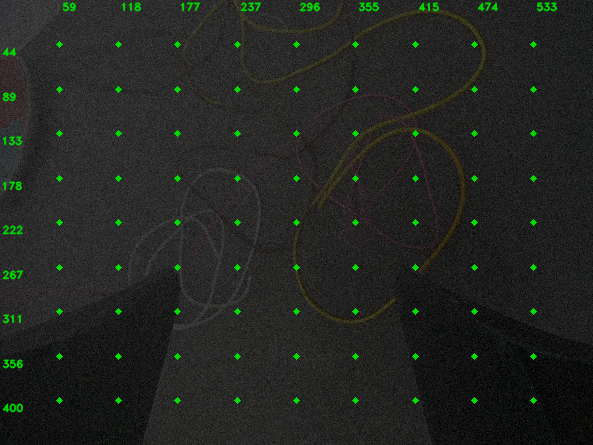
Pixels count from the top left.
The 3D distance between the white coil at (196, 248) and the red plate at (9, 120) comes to 41.6 cm.
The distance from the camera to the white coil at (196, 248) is 27.6 cm.
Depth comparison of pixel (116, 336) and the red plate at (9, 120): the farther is the red plate at (9, 120).
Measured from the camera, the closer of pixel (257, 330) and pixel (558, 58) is pixel (558, 58).
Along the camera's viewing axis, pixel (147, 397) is 11.6 cm out.
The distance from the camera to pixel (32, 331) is 8.2 cm.
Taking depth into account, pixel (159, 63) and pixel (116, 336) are 31.2 cm apart.
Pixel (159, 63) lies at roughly 33.6 cm from the camera.
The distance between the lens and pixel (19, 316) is 42.3 cm.
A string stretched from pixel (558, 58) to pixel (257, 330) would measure 21.7 cm.
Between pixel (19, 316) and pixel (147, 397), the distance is 41.8 cm.
